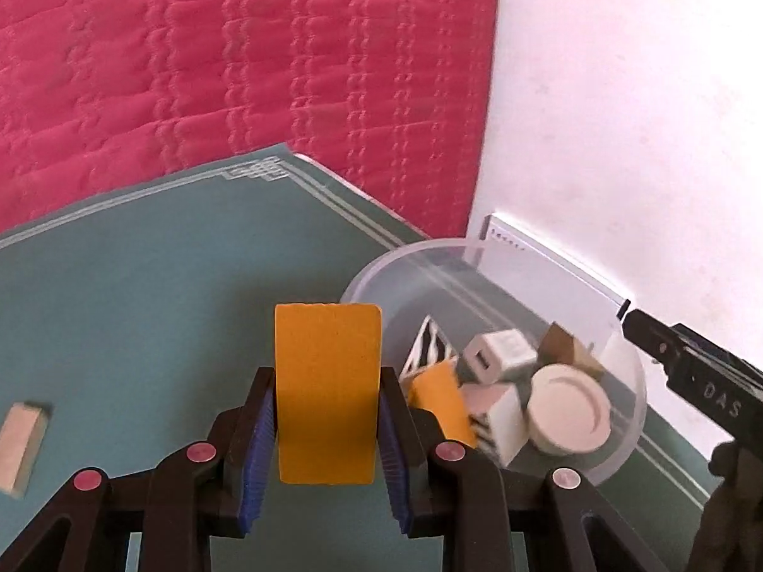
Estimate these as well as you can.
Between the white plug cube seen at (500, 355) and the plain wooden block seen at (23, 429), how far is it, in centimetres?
approx. 29.8 centimetres
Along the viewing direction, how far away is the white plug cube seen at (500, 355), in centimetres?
approx. 21.3 centimetres
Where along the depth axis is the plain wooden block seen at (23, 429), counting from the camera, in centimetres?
approx. 17.2 centimetres
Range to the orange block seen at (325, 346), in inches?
approx. 4.1 inches
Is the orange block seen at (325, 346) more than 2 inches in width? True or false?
false
